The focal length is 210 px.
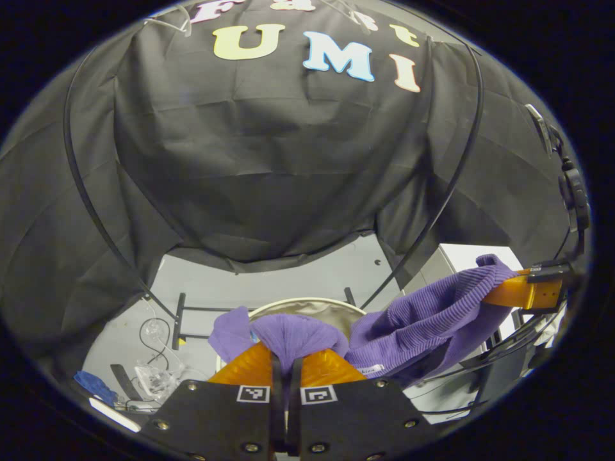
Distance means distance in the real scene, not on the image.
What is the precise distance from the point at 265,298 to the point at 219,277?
0.969 feet

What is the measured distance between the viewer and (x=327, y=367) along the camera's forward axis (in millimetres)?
93

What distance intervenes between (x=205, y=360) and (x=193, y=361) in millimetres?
69

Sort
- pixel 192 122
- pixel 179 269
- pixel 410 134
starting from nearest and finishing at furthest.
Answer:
pixel 192 122 < pixel 410 134 < pixel 179 269

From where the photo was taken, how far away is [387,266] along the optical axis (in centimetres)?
118.4

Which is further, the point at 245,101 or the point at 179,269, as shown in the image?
the point at 179,269

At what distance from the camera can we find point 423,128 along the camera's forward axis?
0.803m

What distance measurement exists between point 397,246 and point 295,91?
1.136 m

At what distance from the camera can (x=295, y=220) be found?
96.6cm

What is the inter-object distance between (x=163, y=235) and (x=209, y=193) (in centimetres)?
45.1

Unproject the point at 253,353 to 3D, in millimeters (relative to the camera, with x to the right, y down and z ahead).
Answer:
(-31, 87, 102)

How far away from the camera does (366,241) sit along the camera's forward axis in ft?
4.271

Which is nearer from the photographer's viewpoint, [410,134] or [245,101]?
[245,101]

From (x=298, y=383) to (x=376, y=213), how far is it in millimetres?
1207

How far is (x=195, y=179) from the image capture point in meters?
0.734

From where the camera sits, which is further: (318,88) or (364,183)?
(364,183)

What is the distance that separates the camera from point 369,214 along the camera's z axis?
1113 millimetres

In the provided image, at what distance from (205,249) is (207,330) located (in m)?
0.510

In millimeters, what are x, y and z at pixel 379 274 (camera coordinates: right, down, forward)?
(432, 296, 1132)

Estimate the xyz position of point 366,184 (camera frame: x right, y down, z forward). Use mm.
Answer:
(287, -250, 933)

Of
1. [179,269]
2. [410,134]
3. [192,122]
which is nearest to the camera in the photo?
[192,122]

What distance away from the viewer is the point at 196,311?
0.859m

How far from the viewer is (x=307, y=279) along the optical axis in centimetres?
107.4
